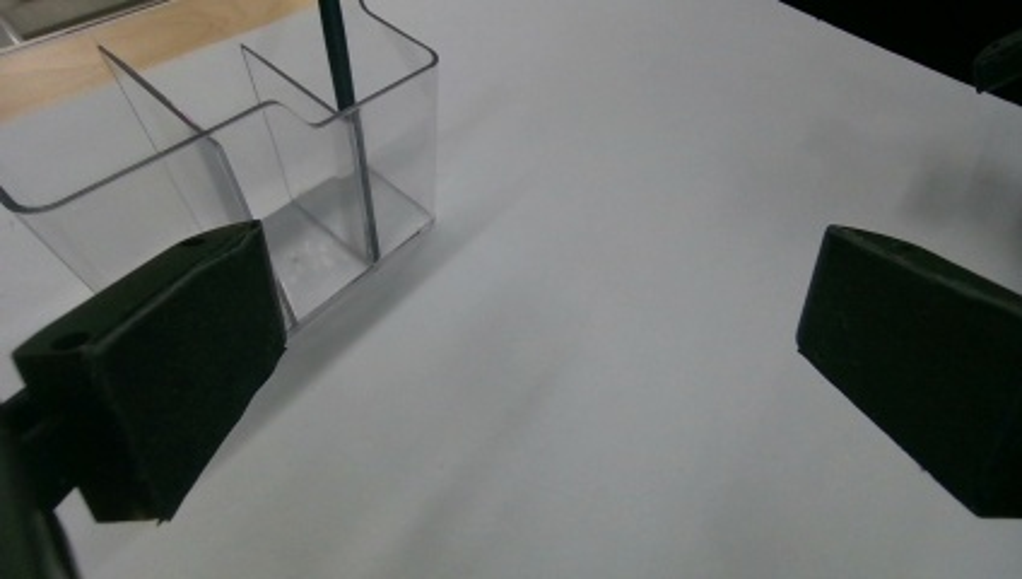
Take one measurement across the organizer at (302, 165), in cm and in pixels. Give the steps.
Physical size ≈ 13.1 cm
Edge pixels: (21, 218), (434, 148)
Apparent size = √((434 − 21)² + (218 − 148)²) = 419 px
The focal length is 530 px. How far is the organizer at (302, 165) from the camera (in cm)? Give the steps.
Depth = focal length × physical size / apparent size = 530 × 13.1 / 419 = 16.6 cm
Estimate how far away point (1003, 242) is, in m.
0.293
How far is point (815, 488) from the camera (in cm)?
20.0
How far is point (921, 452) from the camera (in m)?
0.070
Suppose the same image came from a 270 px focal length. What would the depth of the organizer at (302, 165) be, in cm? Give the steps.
Depth = focal length × physical size / apparent size = 270 × 13.1 / 419 = 8.4 cm
